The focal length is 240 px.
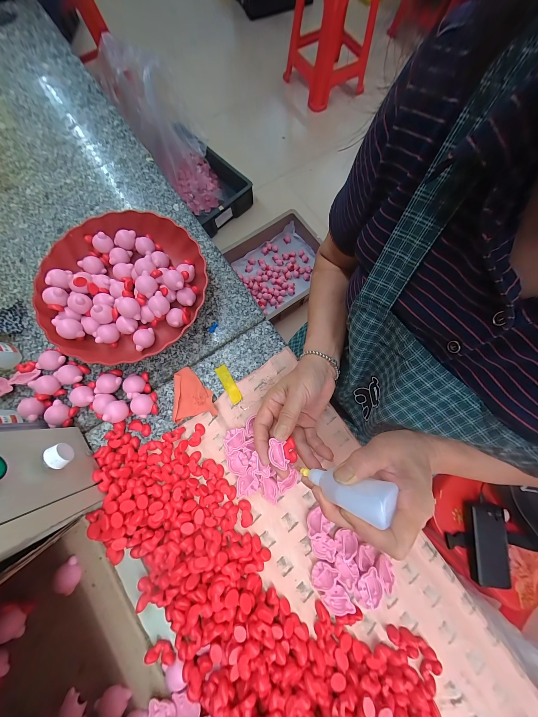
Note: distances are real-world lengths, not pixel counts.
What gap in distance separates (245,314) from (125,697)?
480 mm

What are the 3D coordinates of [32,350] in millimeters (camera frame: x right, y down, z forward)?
(-379, -13, 382)

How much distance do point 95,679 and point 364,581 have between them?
32.3 centimetres

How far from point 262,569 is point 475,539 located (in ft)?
1.784

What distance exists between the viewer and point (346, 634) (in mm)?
282

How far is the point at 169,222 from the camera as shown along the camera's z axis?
0.379m

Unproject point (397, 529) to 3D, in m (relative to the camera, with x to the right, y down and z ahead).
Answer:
(0.101, 0.134, 0.187)

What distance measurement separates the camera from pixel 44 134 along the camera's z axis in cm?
50.0

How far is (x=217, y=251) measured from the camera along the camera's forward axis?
0.423m

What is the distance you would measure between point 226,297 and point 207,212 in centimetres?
124.4

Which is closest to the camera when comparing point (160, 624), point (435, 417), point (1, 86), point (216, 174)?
point (435, 417)

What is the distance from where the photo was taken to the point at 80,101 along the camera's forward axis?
525 millimetres

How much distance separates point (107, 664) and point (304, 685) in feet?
0.732

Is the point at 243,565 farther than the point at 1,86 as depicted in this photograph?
No

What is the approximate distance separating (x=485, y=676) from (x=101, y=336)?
2.158 ft

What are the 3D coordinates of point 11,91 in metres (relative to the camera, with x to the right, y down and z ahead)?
(-0.579, -0.600, 0.536)

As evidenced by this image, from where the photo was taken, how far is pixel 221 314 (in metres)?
0.396

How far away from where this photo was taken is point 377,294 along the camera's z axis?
246 mm

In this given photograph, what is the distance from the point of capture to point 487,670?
0.287 meters

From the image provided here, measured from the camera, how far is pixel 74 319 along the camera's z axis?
14.10 inches

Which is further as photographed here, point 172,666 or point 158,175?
point 158,175

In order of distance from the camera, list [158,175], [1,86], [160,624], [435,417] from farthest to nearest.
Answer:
[1,86]
[158,175]
[160,624]
[435,417]
